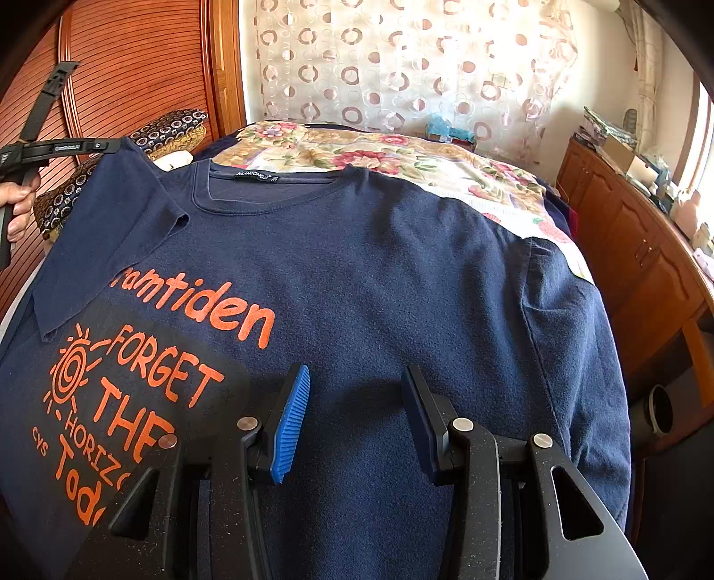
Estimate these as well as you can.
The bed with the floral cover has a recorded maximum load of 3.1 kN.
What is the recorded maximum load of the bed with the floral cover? The recorded maximum load of the bed is 3.1 kN.
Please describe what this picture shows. The picture shows a dark blue garment with orange lettering spread out in front of a two-jawed gripper, with another gripping device held by a hand at the left and a bed, a patterned curtain and a cabinet in the background.
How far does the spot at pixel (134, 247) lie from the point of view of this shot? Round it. 20 centimetres
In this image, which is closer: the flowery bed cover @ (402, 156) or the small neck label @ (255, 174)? The small neck label
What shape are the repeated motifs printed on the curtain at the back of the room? Many of the motifs on the curtain are round, ring-like shapes.
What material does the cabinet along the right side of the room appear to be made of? The cabinet appears to be made of wood.
